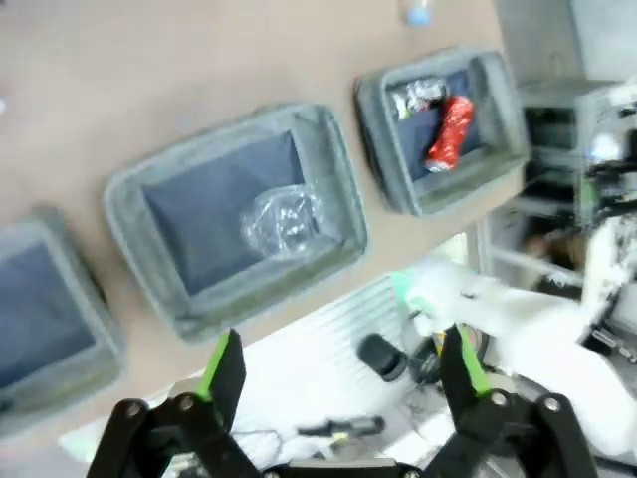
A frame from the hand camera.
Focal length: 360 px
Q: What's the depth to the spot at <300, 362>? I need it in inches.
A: 30.0 in
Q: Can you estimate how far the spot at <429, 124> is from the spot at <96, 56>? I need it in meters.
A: 0.512 m
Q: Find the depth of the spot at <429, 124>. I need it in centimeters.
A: 56.9 cm
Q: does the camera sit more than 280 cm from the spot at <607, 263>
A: no
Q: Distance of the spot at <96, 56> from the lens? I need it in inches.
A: 12.9 in
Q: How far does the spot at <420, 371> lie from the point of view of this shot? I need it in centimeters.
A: 95.9 cm
